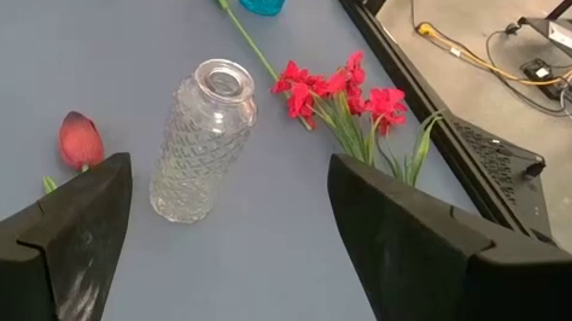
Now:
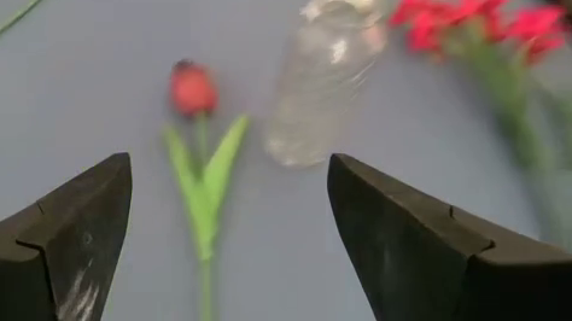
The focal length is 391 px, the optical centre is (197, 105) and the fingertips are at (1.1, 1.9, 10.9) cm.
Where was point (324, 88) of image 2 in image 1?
[203, 153]
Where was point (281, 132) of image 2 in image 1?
[166, 190]
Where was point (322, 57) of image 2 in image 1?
[202, 124]
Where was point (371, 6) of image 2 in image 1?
[242, 84]
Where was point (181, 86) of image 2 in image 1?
[68, 139]
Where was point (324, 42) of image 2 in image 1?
[204, 111]
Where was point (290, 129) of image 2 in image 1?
[174, 188]
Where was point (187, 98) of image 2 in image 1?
[74, 151]
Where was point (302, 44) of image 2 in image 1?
[185, 109]
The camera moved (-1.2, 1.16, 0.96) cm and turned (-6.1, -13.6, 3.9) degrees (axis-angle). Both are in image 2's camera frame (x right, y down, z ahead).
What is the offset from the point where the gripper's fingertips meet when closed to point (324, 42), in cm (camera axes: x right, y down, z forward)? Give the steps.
Match in image 1: (204, 111)
Lens distortion: small
With the camera's turn undone = (204, 111) rotated by (6.1, 13.6, -3.9) degrees = (298, 65)
Shift in x = 298 - 324 = -26 px
Pixels from centre = 298 - 197 = 101 px
Depth = (focal length * move right - pixels from centre * move ahead) / shift = (391 * (-1.2) - 101 * 0.96) / (-26) = (-469.2 - 96.96) / (-26) = -566.16 / (-26) = 21.8 cm
Right of the camera = (x - centre x) * depth / focal length = (324 - 197) * 21.8 / 391 = 7.1 cm
Down from the camera = (y - centre y) * depth / focal length = (42 - 105) * 21.8 / 391 = -3.5 cm
From the fingertips = (right, down, depth) - fingertips = (7.1, -3.5, 21.8) - (1.1, 1.9, 10.9) = (6.0, -5.4, 10.9) cm
Would the fingertips close on that exact spot? no
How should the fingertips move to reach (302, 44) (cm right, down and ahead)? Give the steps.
Match in image 1: (185, 109)
Lens distortion: small
With the camera's turn undone = (185, 109) rotated by (6.1, 13.6, -3.9) degrees = (278, 64)
Shift in x = 278 - 302 = -24 px
Pixels from centre = 278 - 197 = 81 px
Depth = (focal length * move right - pixels from centre * move ahead) / shift = (391 * (-1.2) - 81 * 0.96) / (-24) = (-469.2 - 77.76) / (-24) = -546.96 / (-24) = 22.8 cm
Right of the camera = (x - centre x) * depth / focal length = (302 - 197) * 22.8 / 391 = 6.1 cm
Down from the camera = (y - centre y) * depth / focal length = (44 - 105) * 22.8 / 391 = -3.6 cm
From the fingertips = (right, down, depth) - fingertips = (6.1, -3.6, 22.8) - (1.1, 1.9, 10.9) = (5.0, -5.5, 11.9) cm
Would the fingertips close on that exact spot? no
